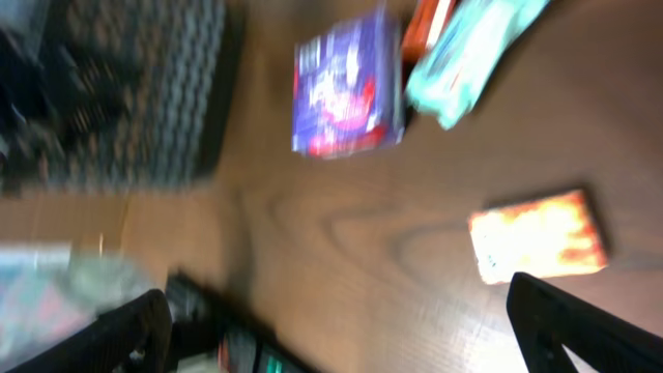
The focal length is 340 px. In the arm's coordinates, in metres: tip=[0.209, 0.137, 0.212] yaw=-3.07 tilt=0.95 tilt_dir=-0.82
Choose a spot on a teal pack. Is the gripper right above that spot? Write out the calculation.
Teal pack: at (450, 76)
Spot straight below the gripper: (521, 285)
Offset right in the picture ≈ -0.024 m
Offset up in the picture ≈ 0.171 m
Picture right, in the arm's axes = (cos(yaw), sin(yaw)) = (cos(-3.07), sin(-3.07)) = (-0.997, -0.072)
Picture up, in the arm's axes = (-sin(yaw), cos(yaw)) = (0.072, -0.997)
Move = offset right × picture right + offset up × picture up = -0.024 × (-0.997, -0.072) + 0.171 × (0.072, -0.997) = (0.036, -0.169) m
New position = tip + move = (0.209, 0.137) + (0.036, -0.169) = (0.245, -0.032) m
Distance to move = √(0.036² + (-0.169)²) = 0.173 m
Lined up (within 0.02 m)? 0.173 ≥ 0.02, so no
